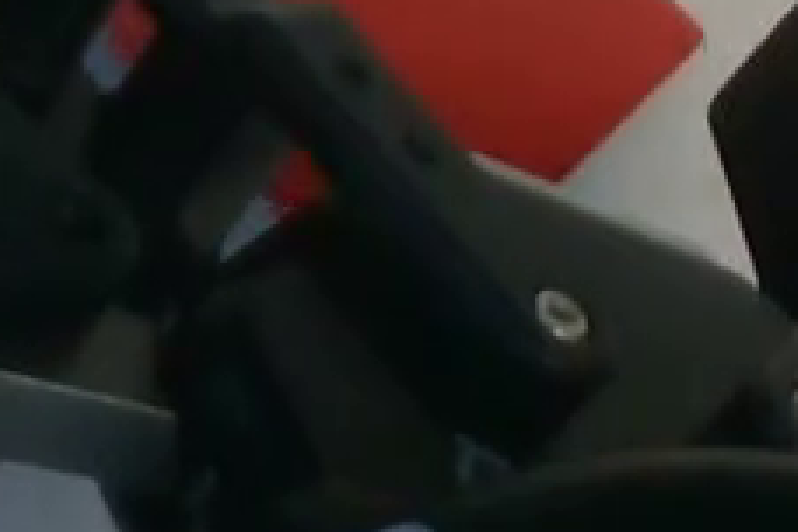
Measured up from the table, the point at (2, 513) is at 0.0 cm.
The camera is 27.2 cm above the table.
